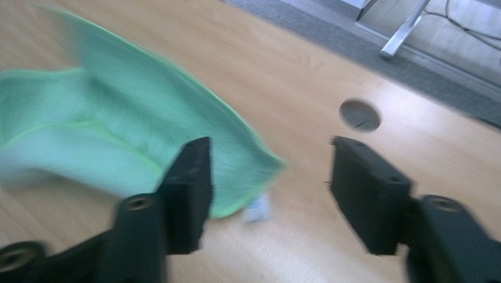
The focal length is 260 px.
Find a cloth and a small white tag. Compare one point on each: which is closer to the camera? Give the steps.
Cloth: pixel (119, 135), depth ≈ 25.5 cm
Small white tag: pixel (258, 209), depth ≈ 23.0 cm
Comparison: 23.0 < 25.5
Closer: small white tag
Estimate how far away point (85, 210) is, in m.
0.217
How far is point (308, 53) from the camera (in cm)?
35.4
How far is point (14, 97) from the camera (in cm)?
25.6
